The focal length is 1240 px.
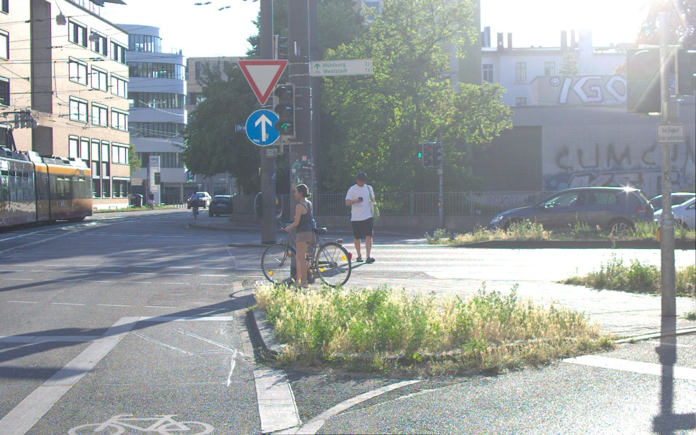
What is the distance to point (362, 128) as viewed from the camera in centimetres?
4772

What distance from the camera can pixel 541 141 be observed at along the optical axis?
59.3 m

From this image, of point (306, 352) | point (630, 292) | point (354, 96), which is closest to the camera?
point (306, 352)

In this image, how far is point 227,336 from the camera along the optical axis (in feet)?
41.6

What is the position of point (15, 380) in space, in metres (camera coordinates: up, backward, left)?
(-1.27, -9.49, 2.52)

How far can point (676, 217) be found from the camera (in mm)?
33959

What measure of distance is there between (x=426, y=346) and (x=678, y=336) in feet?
10.7

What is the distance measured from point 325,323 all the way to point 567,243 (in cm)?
1802

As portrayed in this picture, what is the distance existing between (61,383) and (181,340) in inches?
120

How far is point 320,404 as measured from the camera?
8.54m

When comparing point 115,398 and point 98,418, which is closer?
point 98,418

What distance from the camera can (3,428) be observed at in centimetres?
760

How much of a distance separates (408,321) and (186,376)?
2.29m

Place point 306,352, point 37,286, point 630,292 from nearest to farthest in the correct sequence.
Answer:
point 306,352
point 630,292
point 37,286

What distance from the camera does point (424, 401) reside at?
8.70 meters

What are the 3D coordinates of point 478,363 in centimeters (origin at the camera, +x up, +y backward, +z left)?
(-125, -1039, -111)

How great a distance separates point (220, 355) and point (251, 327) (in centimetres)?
251

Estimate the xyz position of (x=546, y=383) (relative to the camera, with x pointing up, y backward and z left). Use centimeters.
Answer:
(-130, -956, -155)

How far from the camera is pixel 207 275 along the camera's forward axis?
844 inches

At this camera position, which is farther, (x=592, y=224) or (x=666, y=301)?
(x=592, y=224)

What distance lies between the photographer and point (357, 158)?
158ft

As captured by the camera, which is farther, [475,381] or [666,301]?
[666,301]

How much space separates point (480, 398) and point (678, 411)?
1.36 meters
